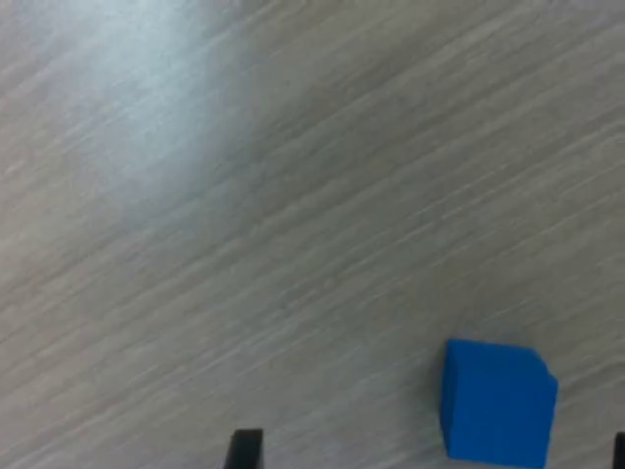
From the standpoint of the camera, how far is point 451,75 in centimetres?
17.1

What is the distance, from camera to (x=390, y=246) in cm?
18.0

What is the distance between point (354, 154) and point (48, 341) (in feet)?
0.382

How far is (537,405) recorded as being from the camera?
153 millimetres

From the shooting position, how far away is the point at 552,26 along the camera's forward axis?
16.6cm

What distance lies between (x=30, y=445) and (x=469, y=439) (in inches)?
5.69

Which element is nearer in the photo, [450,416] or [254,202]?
[450,416]

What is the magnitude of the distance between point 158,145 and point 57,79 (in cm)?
3.6

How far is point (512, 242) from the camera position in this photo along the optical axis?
0.577ft

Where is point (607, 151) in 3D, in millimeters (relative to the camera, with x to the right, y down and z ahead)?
(83, -24, 169)

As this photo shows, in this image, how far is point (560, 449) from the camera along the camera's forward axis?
0.184 m

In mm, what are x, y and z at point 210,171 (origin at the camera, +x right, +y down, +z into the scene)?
(-31, -20, 182)

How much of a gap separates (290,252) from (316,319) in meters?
0.023

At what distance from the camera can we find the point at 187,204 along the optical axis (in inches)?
7.28

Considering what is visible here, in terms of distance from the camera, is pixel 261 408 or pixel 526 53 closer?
pixel 526 53

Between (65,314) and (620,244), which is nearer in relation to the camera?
(620,244)

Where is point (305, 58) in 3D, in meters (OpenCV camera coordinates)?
(-0.002, -0.052, 0.174)

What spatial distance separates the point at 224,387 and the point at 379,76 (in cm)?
10.8

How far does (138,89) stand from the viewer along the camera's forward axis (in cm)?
18.1

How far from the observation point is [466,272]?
0.586 feet

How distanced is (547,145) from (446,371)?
72 mm
